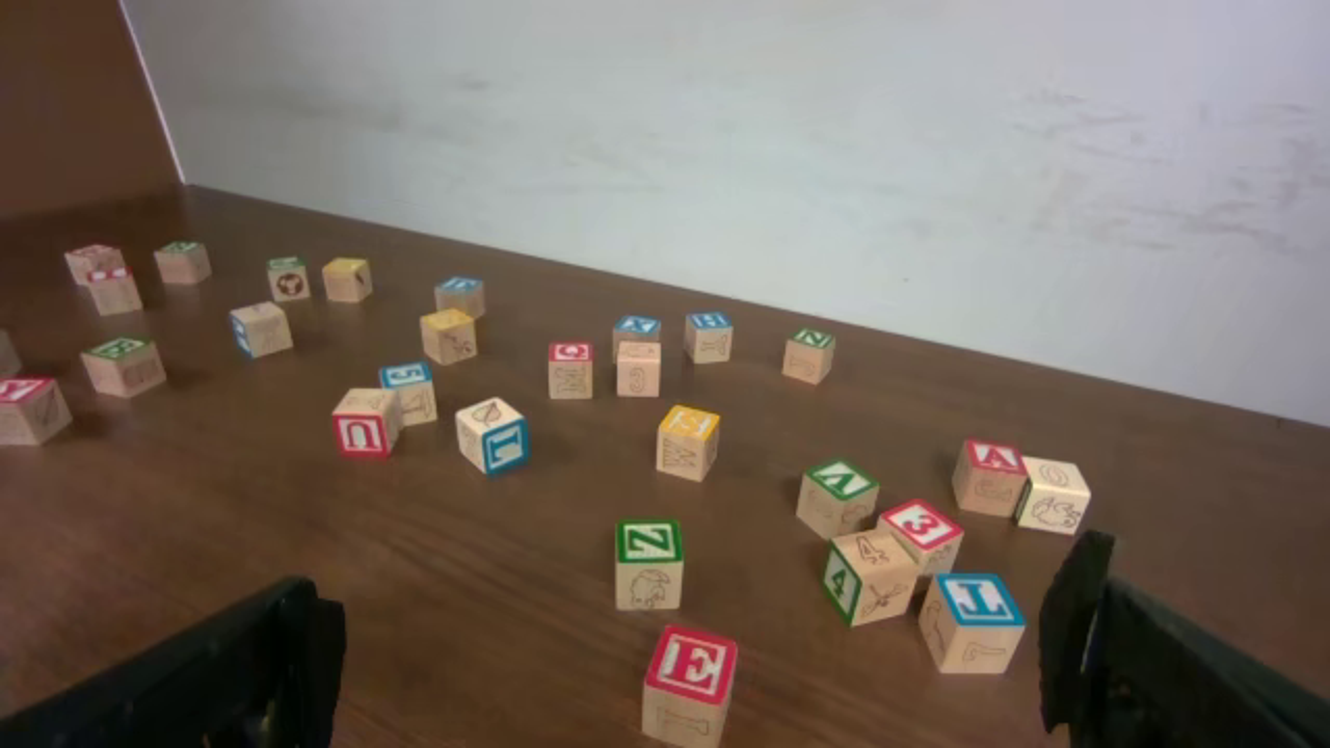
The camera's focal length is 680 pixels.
Query: depth of the cube near (971, 622)
A. 600mm B. 1271mm C. 283mm
Result: C
Query: Let's figure out how wide the cube near (971, 622) is.
A. 82mm B. 44mm C. 153mm D. 23mm
Result: B
